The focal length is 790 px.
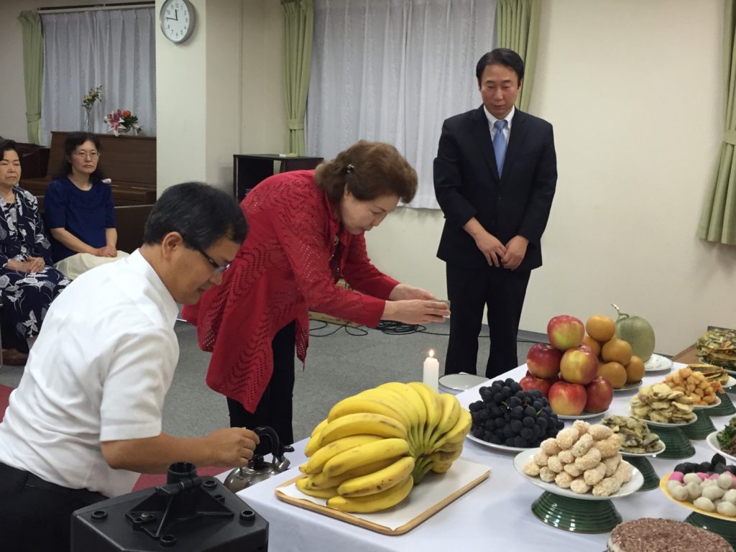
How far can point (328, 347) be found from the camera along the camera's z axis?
5.09 meters

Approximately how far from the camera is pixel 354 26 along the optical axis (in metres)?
6.00

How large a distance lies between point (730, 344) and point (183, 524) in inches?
69.9

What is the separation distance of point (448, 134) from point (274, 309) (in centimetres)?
148

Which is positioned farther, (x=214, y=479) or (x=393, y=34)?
(x=393, y=34)

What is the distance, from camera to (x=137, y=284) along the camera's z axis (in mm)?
1363

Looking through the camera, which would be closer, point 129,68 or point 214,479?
point 214,479

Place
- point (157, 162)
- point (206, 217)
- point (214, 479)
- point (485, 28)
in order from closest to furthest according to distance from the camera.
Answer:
point (214, 479)
point (206, 217)
point (485, 28)
point (157, 162)

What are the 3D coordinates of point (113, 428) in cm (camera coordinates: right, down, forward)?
(-42, 25, 128)

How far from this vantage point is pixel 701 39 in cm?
468

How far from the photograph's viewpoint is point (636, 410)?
1694 mm

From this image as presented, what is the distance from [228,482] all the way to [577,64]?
4.28 meters

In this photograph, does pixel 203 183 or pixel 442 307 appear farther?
pixel 442 307

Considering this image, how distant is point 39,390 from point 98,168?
154 inches

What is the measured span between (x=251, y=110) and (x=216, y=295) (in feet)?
14.9

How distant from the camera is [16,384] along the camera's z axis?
4.11 m

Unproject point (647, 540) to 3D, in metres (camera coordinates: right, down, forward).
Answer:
(0.37, 0.35, 1.05)

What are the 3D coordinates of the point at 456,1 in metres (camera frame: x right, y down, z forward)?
(0.62, -1.93, 5.51)

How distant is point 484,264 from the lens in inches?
129

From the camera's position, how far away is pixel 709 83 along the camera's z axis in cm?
470

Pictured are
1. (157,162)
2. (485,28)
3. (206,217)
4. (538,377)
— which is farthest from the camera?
(157,162)

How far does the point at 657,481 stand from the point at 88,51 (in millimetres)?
7449

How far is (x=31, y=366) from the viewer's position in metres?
1.43
